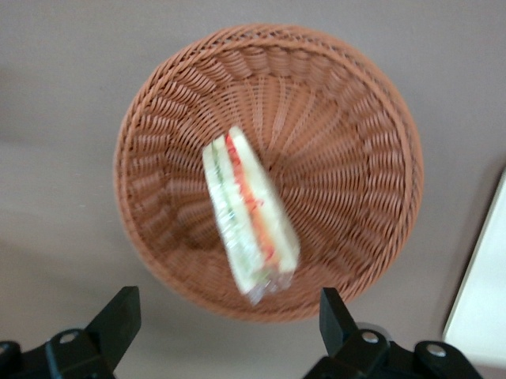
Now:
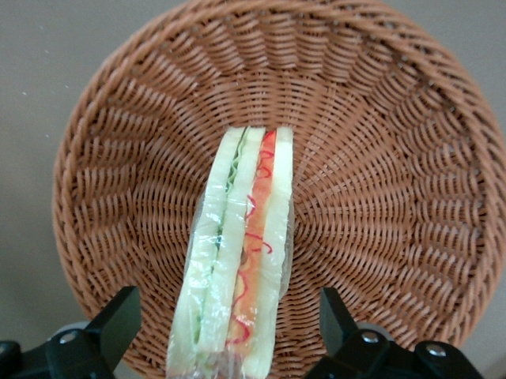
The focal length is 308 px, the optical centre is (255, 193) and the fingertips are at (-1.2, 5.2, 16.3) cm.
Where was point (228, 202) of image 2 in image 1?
[226, 191]
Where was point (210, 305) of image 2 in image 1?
[245, 248]
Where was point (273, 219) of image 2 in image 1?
[255, 184]
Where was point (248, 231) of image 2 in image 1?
[245, 200]
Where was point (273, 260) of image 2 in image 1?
[266, 207]
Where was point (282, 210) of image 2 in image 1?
[257, 176]
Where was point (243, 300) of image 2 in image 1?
[261, 236]
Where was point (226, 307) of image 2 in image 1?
[254, 244]
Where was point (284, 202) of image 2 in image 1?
[256, 172]
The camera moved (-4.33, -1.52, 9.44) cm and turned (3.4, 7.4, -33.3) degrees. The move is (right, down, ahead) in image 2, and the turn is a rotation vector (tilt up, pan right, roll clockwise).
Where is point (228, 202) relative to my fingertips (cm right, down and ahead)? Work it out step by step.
Match in image 1: (226, 191)
Lens distortion: small
Corrected for the turn = (226, 191) rotated by (-3.4, -7.4, 33.3) degrees = (188, 181)
Shift in x = 188 - 228 = -40 px
Pixels from centre = 188 - 255 = -67 px
Depth = (focal length · move right - pixels from centre · move ahead) / shift = (308 · (-4.33) - (-67) · 9.44) / (-40) = (-1333.64 - (-632.48)) / (-40) = -701.16 / (-40) = 17.5 cm
Right of the camera = (x - centre x) · depth / focal length = (228 - 255) · 17.5 / 308 = -1.5 cm
Down from the camera = (y - centre y) · depth / focal length = (202 - 193) · 17.5 / 308 = 0.5 cm
From the fingertips = (right, down, depth) - fingertips = (-1.5, 0.5, 17.5) - (-1.2, 5.2, 16.3) = (-0.3, -4.7, 1.2) cm
If I closed now, would that point be between the fingertips? no
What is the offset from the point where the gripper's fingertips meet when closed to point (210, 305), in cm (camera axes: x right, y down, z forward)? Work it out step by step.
Match in image 1: (245, 248)
Lens distortion: small
Corrected for the turn = (245, 248) rotated by (-3.4, -7.4, 33.3) degrees = (172, 241)
Shift in y = 241 - 305 = -64 px
Pixels from centre = 241 - 193 = 48 px
Depth = (focal length · move down - pixels from centre · move ahead) / shift = (308 · (-1.52) - 48 · 9.44) / (-64) = (-468.16 - 453.12) / (-64) = -921.28 / (-64) = 14.4 cm
Right of the camera = (x - centre x) · depth / focal length = (210 - 255) · 14.4 / 308 = -2.1 cm
Down from the camera = (y - centre y) · depth / focal length = (305 - 193) · 14.4 / 308 = 5.2 cm
From the fingertips = (right, down, depth) - fingertips = (-2.1, 5.2, 14.4) - (-1.2, 5.2, 16.3) = (-0.9, 0.0, -1.9) cm
If I closed now, would that point be between the fingertips? yes
